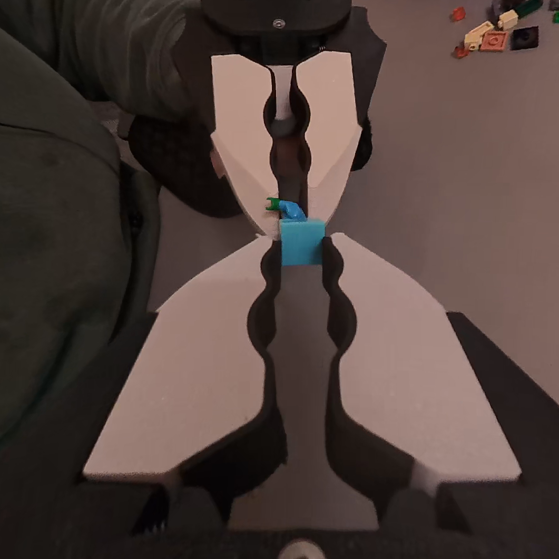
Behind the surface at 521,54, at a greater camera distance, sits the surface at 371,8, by 2.7 inches.
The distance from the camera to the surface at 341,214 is 12.0 inches.
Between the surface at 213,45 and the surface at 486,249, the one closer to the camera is the surface at 213,45.
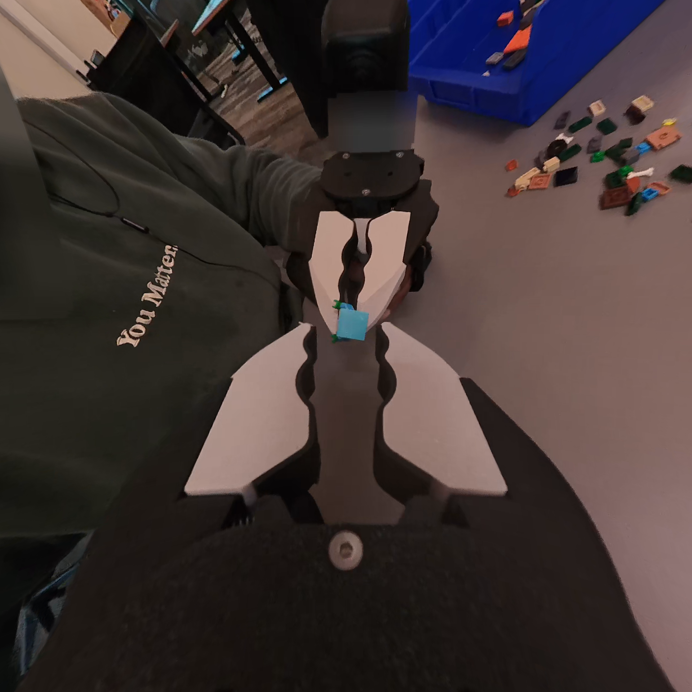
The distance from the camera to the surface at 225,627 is 1.6 inches.
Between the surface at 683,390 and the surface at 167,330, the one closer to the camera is the surface at 683,390.
